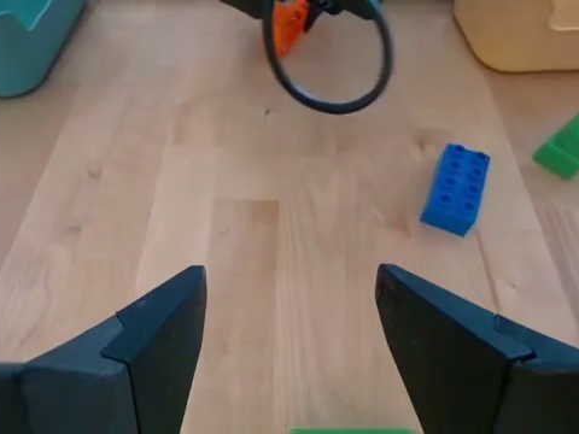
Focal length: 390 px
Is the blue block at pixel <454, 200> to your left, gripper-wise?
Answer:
no
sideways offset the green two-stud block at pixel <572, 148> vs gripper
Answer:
Just about 22.0 cm right.
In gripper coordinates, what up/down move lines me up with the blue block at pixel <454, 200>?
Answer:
You'd move 2.2 cm down.
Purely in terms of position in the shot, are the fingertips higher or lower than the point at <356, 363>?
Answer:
In the shot, the fingertips appear higher than the point at <356, 363>.
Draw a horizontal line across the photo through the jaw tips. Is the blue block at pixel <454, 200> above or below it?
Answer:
In the photo, the blue block at pixel <454, 200> is above the jaw tips.
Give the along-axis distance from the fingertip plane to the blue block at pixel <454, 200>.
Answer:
I'd say 15.7 cm.
